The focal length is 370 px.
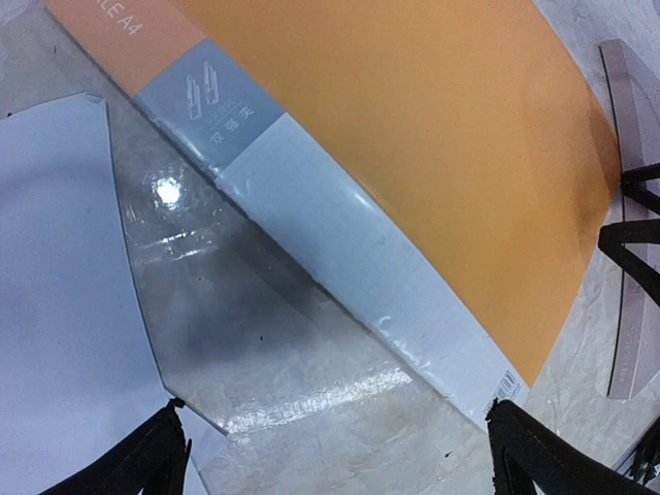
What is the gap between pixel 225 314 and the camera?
136 mm

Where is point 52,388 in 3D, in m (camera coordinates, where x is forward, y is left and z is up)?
(0.111, 0.115, -0.057)

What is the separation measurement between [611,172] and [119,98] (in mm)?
311

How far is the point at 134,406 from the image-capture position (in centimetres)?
12.3

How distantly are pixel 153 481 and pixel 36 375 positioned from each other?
0.079m

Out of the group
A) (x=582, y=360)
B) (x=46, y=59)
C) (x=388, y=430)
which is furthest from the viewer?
(x=582, y=360)

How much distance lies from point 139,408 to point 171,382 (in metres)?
0.019

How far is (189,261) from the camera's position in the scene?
0.131 m

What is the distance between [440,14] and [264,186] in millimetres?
141

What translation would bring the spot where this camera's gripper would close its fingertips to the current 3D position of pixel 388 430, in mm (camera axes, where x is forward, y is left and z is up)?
(66, -27, -38)

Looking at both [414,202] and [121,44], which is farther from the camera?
[414,202]

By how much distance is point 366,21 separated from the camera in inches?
5.94

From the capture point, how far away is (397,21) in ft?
0.512

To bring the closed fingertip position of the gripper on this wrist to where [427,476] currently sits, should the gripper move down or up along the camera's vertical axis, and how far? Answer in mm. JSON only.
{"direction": "down", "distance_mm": 76}

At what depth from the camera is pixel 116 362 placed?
0.396ft

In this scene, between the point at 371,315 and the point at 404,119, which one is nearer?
the point at 371,315

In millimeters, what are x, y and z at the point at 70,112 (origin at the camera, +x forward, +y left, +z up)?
(112, 104, 54)

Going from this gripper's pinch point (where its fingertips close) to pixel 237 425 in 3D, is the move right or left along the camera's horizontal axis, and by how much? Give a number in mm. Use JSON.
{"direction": "left", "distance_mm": 40}

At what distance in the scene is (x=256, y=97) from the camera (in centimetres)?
12.5

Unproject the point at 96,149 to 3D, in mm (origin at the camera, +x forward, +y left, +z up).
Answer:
(117, 91, 38)

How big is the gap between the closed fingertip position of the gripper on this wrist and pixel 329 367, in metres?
0.056

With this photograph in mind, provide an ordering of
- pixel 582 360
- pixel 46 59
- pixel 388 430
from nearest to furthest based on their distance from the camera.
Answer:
pixel 46 59, pixel 388 430, pixel 582 360

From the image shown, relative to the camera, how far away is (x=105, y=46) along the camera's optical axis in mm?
110

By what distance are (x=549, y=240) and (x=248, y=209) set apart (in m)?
0.168

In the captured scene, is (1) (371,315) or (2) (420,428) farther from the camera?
(2) (420,428)

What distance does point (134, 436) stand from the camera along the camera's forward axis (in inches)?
2.88

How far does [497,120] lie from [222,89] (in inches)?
5.56
